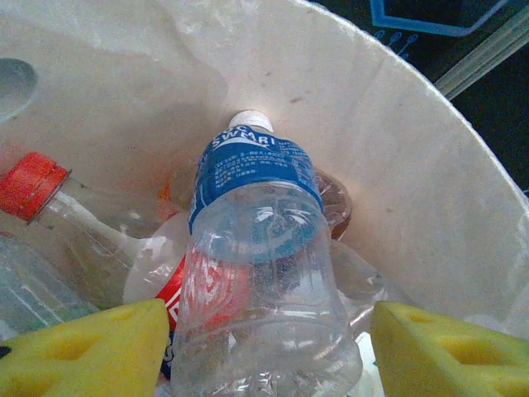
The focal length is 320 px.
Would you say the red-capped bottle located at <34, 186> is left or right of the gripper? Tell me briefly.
I'd say left.
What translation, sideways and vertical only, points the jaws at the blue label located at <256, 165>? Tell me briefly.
Move 0.6 cm left and 2.4 cm up.
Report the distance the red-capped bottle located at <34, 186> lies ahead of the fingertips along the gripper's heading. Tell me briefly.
Close to 5.9 cm.
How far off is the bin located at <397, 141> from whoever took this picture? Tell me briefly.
Depth: 17.2 cm.
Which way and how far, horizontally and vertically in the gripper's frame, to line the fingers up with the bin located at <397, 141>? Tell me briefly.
Shift 6.8 cm right and 2.2 cm up.
